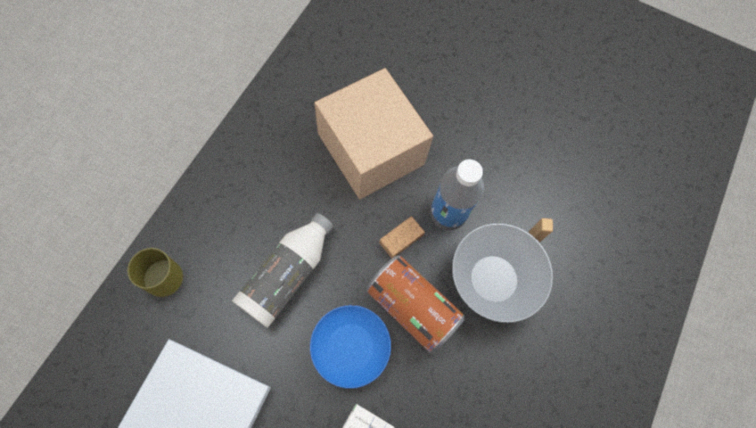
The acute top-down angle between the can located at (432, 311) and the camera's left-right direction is 44 deg.
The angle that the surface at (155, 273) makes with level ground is 0 deg.
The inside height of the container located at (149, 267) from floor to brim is 2 inches.
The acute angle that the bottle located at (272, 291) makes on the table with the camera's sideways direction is 55 deg.
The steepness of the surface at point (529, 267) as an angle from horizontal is 51 deg.
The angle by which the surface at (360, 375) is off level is 35 deg.
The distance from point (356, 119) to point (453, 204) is 7 inches.
